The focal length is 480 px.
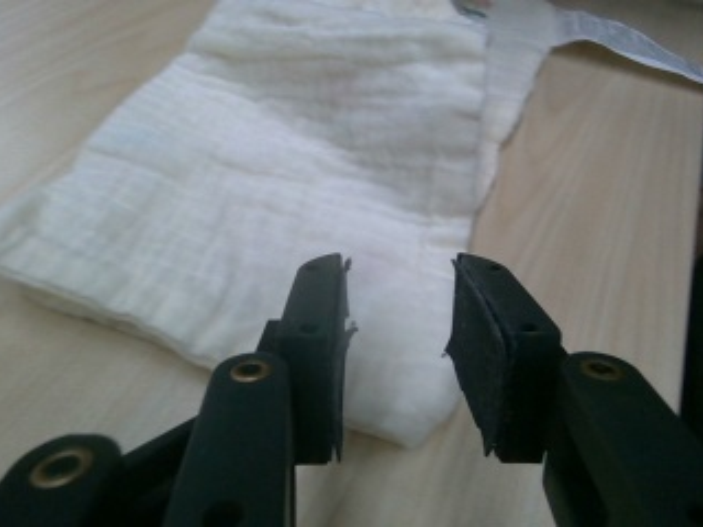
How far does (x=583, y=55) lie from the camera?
0.854ft

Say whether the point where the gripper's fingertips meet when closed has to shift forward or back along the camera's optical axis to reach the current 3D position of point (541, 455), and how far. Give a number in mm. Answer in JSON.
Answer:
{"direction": "back", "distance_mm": 39}

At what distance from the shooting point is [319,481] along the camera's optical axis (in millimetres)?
127

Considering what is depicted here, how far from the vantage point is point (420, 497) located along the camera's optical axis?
12.7 centimetres

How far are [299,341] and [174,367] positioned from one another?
0.083m

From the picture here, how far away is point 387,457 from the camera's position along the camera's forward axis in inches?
5.20

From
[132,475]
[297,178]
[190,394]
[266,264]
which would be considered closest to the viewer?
[132,475]

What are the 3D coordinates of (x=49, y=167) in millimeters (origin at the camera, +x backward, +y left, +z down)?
(-174, 111, -35)

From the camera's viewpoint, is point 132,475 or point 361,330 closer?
point 132,475

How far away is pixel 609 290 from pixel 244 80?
0.558 feet

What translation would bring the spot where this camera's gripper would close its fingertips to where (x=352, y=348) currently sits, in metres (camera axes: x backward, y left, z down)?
(-0.034, 0.010, 0.019)

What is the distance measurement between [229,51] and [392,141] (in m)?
0.086

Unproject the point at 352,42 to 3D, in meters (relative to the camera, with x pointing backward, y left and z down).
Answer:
(-0.204, 0.000, -0.095)

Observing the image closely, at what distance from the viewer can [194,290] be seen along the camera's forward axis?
5.93 inches

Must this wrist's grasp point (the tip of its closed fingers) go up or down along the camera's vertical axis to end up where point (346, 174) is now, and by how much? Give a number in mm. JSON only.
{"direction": "up", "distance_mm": 43}

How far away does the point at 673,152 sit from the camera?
221 millimetres

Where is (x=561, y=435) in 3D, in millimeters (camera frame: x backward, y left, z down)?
(-68, -30, 25)

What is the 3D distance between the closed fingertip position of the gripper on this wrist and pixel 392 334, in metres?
0.041

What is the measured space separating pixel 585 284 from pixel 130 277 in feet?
0.509

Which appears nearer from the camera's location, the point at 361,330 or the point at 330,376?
the point at 330,376

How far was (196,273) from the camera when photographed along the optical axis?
0.508 ft

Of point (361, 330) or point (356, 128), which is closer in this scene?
point (361, 330)

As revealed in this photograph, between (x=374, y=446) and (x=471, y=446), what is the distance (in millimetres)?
28

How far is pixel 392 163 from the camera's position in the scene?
192mm

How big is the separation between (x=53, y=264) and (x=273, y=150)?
8.9 centimetres

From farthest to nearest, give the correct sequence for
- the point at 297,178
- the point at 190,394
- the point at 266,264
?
the point at 297,178, the point at 266,264, the point at 190,394

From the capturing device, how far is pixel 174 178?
6.88 inches
